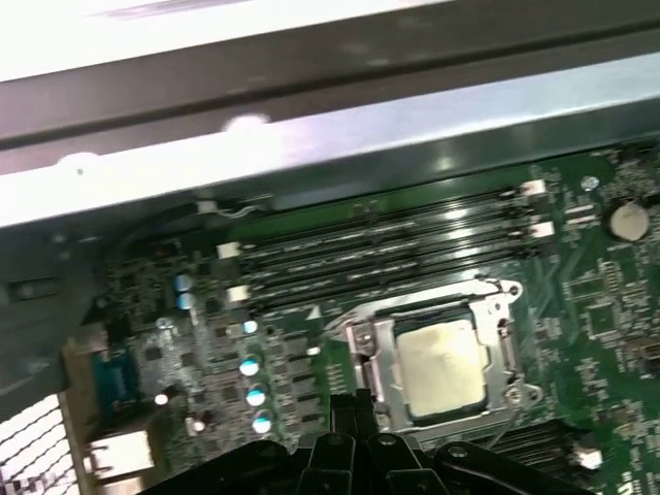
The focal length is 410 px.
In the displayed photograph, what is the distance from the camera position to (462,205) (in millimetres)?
207

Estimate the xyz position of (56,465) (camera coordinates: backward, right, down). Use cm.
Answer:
(-15.5, -10.4, 8.2)

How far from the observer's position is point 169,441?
202 millimetres

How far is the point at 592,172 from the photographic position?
0.213 metres

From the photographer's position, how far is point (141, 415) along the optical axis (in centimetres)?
18.8

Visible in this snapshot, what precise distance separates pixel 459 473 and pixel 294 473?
0.135ft

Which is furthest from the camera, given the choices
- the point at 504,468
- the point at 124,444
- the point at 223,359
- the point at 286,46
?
the point at 223,359

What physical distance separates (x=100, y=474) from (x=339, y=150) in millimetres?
186

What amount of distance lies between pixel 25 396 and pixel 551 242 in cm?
24.2

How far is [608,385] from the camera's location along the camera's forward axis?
0.215 metres

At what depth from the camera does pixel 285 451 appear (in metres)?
0.106

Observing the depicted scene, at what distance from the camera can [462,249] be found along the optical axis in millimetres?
207

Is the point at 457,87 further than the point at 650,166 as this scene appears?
No

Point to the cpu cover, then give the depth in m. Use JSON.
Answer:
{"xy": [385, 360], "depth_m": 0.202}

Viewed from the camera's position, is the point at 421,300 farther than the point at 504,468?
Yes

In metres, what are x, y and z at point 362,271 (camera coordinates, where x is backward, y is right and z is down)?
(-0.205, 0.017, 0.010)

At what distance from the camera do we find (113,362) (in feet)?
0.643

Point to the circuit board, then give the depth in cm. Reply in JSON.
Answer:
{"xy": [578, 308], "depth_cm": 21.4}

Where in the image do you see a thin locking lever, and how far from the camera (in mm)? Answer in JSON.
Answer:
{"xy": [500, 431], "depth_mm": 210}

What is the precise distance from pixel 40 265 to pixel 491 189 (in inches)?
7.65
